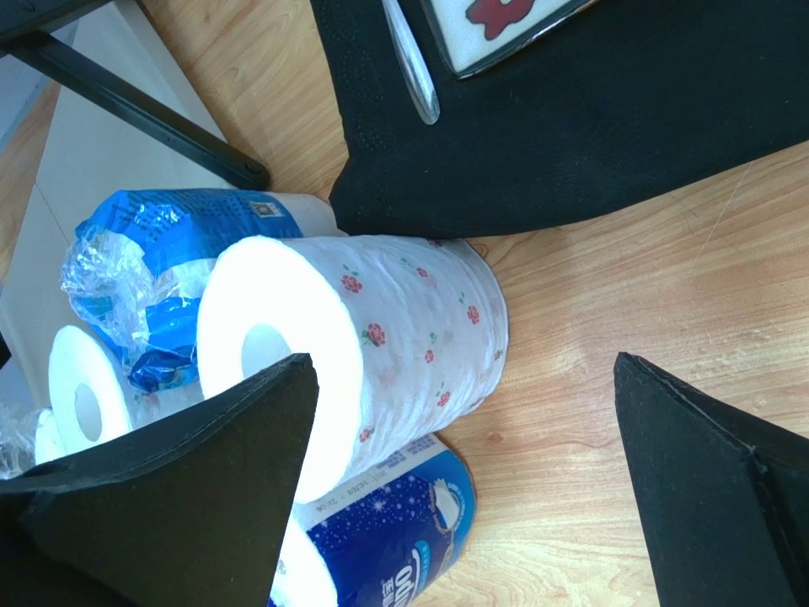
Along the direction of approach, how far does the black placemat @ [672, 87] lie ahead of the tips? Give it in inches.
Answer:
roughly 4.9 inches
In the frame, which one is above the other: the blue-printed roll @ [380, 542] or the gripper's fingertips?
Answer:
the gripper's fingertips
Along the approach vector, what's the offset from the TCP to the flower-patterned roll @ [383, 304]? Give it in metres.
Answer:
roughly 0.055 metres
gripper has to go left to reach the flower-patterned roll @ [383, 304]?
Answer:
yes
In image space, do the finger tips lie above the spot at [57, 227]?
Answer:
no
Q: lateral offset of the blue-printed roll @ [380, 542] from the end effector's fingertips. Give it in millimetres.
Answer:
left: 38 millimetres
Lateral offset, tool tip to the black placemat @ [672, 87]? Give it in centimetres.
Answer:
right: 8.4 centimetres
